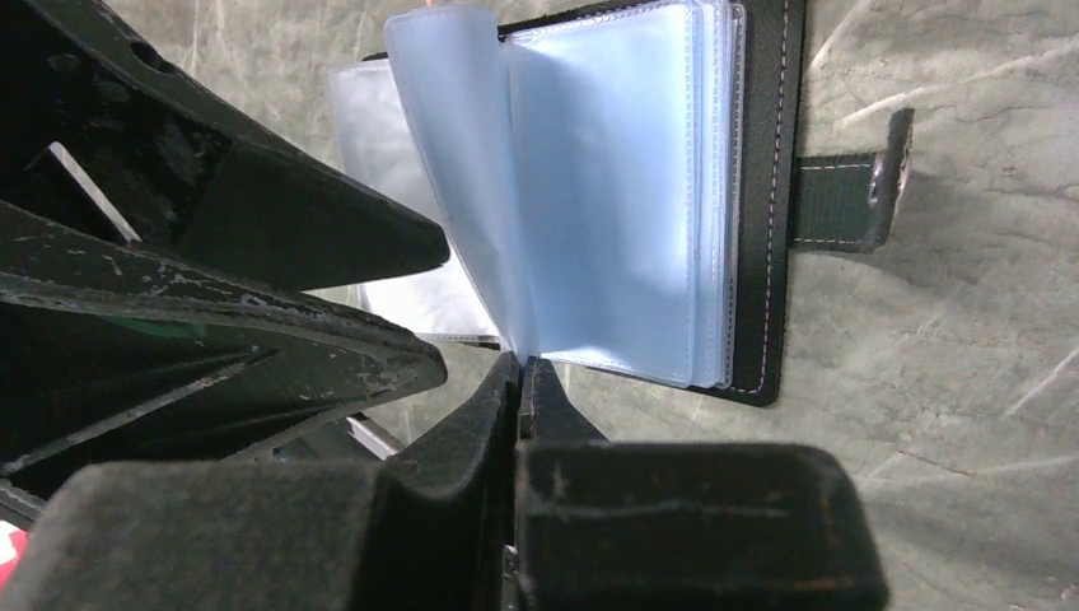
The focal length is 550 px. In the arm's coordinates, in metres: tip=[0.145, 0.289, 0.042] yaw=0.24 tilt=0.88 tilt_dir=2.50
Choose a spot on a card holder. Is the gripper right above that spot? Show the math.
Card holder: at (755, 191)
Going straight down, the gripper lands at: (577, 351)
Offset right in the image ≈ 0.047 m
Offset up in the image ≈ 0.047 m
Image right, in the arm's axes = (cos(yaw), sin(yaw)) = (cos(0.24), sin(0.24)) = (0.971, 0.238)
Image up, in the arm's axes = (-sin(yaw), cos(yaw)) = (-0.238, 0.971)
Move = offset right × image right + offset up × image up = 0.047 × (0.971, 0.238) + 0.047 × (-0.238, 0.971) = (0.034, 0.057) m
New position = tip + move = (0.145, 0.289) + (0.034, 0.057) = (0.179, 0.346) m
Length of the move = √(0.034² + 0.057²) = 0.066 m
Lined up (within 0.02 m)? 0.066 ≥ 0.02, so no
